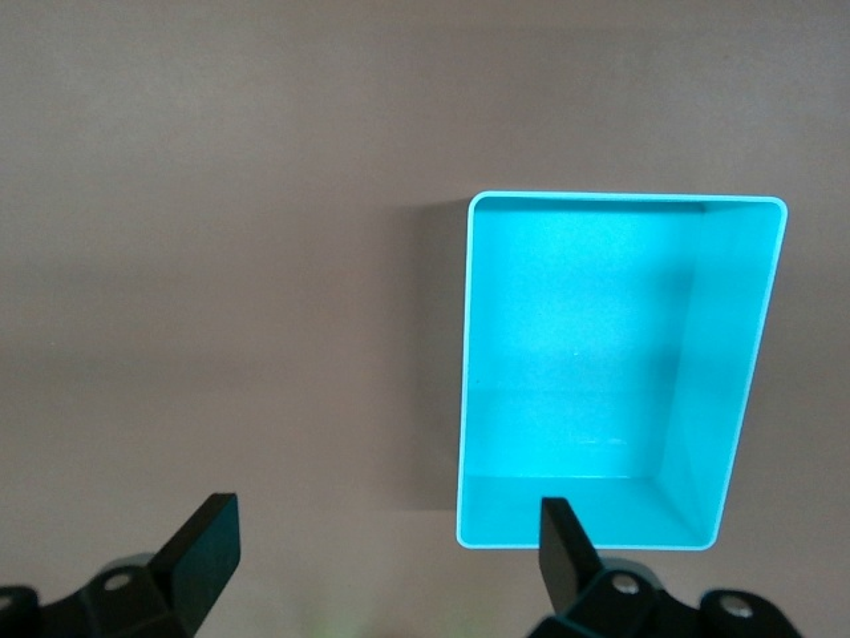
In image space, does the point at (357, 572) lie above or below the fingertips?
Below.
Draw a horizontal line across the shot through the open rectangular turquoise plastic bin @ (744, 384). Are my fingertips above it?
No.
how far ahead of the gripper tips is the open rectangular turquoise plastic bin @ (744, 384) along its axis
10.0 inches.
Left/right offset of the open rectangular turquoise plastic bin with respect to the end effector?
Right: 10.8 inches.
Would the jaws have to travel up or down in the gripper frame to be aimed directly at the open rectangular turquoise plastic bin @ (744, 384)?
Down.
